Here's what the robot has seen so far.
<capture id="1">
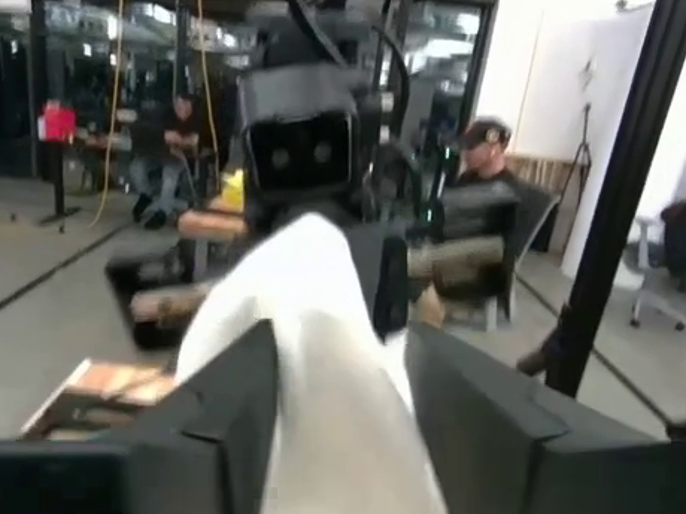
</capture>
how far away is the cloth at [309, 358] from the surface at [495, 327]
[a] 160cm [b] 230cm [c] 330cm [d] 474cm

c

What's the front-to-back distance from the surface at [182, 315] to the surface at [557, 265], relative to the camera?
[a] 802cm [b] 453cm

b

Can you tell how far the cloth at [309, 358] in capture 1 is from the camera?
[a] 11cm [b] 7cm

a

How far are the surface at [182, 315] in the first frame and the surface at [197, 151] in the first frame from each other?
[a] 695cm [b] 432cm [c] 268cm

b

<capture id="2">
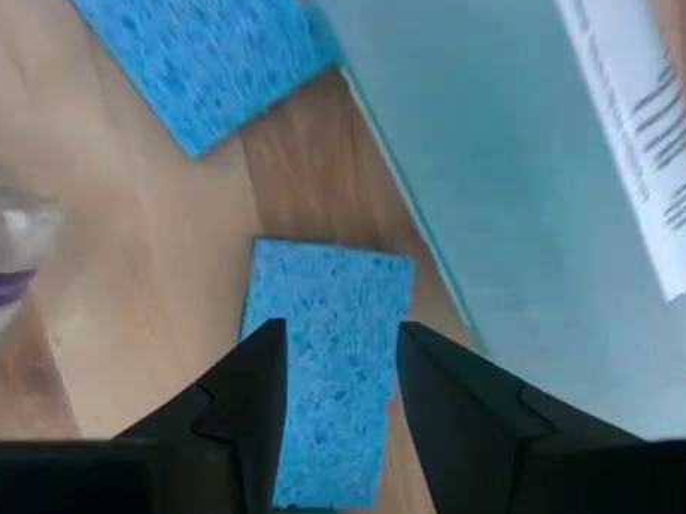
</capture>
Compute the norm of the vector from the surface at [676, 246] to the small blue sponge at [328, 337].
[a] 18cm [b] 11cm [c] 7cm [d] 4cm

b

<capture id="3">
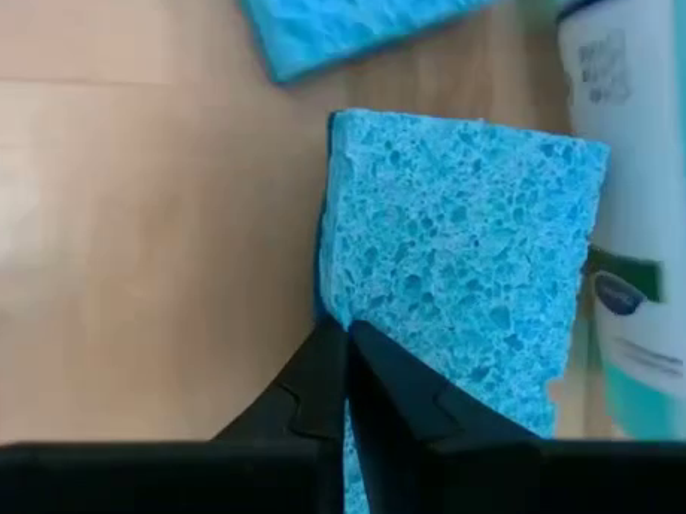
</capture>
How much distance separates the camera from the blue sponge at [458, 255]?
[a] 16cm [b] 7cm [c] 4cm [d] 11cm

d

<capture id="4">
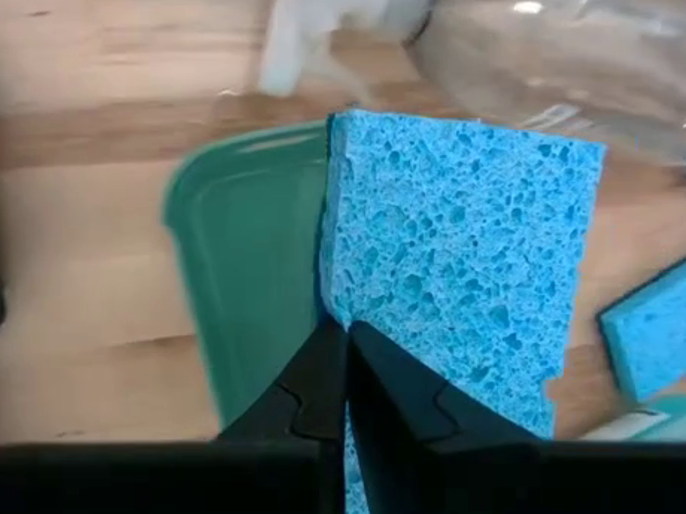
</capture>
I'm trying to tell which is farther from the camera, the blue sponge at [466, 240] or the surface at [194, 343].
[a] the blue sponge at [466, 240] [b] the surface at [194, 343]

b

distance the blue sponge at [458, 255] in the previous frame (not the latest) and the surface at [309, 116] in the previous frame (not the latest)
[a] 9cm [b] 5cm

b

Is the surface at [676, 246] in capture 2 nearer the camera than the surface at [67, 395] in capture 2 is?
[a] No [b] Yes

b

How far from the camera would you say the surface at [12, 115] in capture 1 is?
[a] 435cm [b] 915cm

a

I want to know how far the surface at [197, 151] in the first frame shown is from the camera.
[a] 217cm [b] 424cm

b

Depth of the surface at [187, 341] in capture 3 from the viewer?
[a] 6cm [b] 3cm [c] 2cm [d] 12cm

d

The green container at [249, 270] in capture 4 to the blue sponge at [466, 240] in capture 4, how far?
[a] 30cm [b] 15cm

b

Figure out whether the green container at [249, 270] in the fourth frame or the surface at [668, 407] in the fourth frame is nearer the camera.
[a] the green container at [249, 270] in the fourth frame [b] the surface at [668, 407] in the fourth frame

a

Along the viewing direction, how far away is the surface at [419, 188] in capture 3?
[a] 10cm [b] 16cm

a

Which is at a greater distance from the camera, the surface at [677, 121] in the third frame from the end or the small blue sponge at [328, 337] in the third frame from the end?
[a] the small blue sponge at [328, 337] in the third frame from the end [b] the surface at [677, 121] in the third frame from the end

a

